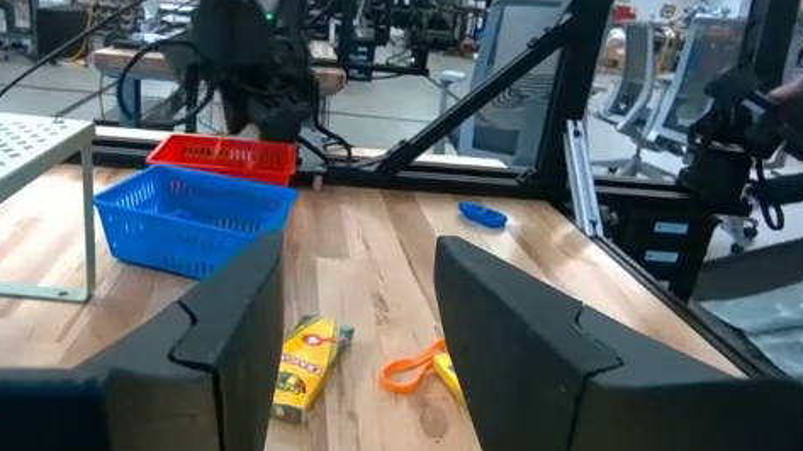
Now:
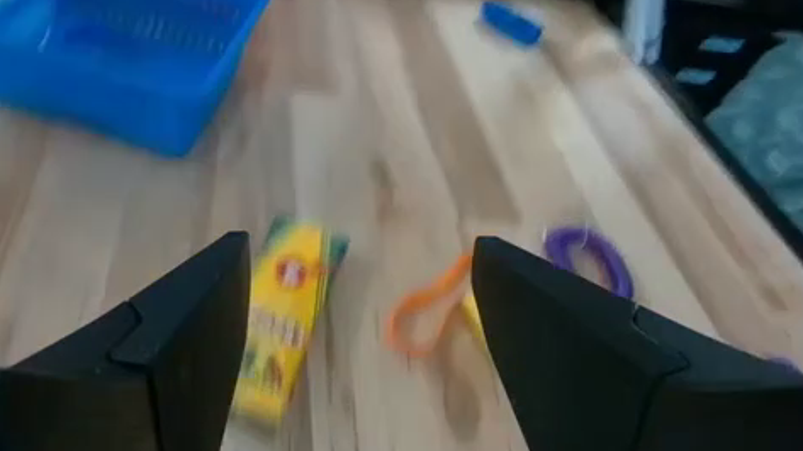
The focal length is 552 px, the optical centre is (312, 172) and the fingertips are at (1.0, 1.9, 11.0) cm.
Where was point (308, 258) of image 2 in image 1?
[324, 334]
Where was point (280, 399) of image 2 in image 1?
[305, 399]
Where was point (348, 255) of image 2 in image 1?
[355, 340]
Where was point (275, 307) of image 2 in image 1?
[301, 354]
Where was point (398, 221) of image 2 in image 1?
[391, 325]
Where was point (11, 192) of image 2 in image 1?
[134, 305]
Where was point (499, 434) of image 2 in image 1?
[462, 441]
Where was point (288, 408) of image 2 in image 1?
[311, 407]
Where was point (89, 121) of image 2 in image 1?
[182, 273]
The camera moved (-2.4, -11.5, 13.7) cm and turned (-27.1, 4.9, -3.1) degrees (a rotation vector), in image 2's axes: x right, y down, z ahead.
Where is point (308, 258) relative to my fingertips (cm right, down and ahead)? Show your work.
In image 1: (324, 334)
Lens distortion: small
Without the rotation = (324, 334) rotated by (27.1, -4.9, 3.1) degrees = (275, 66)
Parallax in y = 66 − 258 = -192 px
Pixels from centre = 66 − 172 = -106 px
Depth = (focal length × move down − pixels from centre × move ahead) ÷ parallax = (552 × (-11.5) − (-106) × 13.7) ÷ (-192) = (-6348 − (-1452.2)) ÷ (-192) = -4895.8 ÷ (-192) = 25.5 cm
Right of the camera = (x − centre x) × depth ÷ focal length = (308 − 312) × 25.5 ÷ 552 = -0.2 cm
Down from the camera = (y − centre y) × depth ÷ focal length = (258 − 172) × 25.5 ÷ 552 = 4.0 cm
From the fingertips = (right, down, depth) − fingertips = (-0.2, 4.0, 25.5) − (1.0, 1.9, 11.0) = (-1.2, 2.1, 14.5) cm
Between the fingers? no
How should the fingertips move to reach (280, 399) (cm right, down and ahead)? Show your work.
In image 1: (305, 399)
Lens distortion: small
Without the rotation = (305, 399) rotated by (27.1, -4.9, 3.1) degrees = (254, 125)
Parallax in y = 125 − 399 = -274 px
Pixels from centre = 125 − 172 = -47 px
Depth = (focal length × move down − pixels from centre × move ahead) ÷ parallax = (552 × (-11.5) − (-47) × 13.7) ÷ (-274) = (-6348 − (-643.9)) ÷ (-274) = -5704.1 ÷ (-274) = 20.8 cm
Right of the camera = (x − centre x) × depth ÷ focal length = (280 − 312) × 20.8 ÷ 552 = -1.2 cm
Down from the camera = (y − centre y) × depth ÷ focal length = (399 − 172) × 20.8 ÷ 552 = 8.6 cm
From the fingertips = (right, down, depth) − fingertips = (-1.2, 8.6, 20.8) − (1.0, 1.9, 11.0) = (-2.2, 6.7, 9.8) cm
Between the fingers? no
